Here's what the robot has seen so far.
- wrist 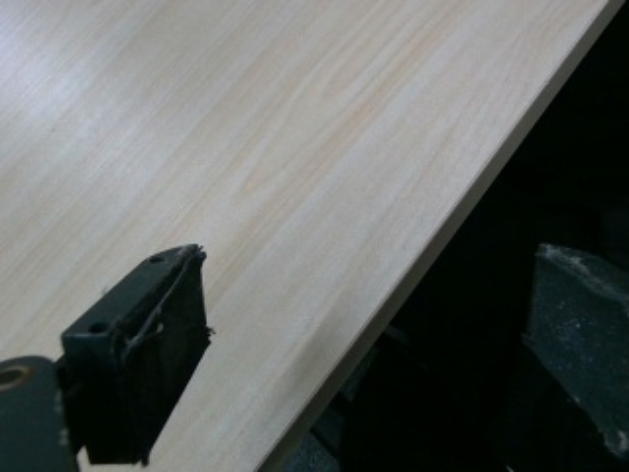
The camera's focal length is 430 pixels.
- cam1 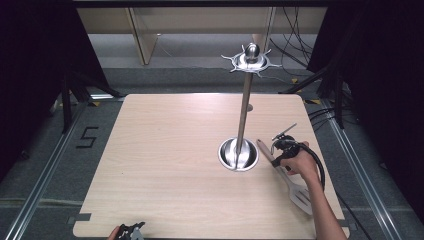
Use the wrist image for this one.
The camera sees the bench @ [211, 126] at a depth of 17.5 cm.
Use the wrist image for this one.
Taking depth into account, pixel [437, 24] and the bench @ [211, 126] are 9.6 cm apart.
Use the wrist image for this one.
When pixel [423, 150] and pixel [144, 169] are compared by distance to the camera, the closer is pixel [423, 150].
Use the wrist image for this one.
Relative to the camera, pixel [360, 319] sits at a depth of 12.4 cm.
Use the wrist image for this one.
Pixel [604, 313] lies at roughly 6.9 cm from the camera.
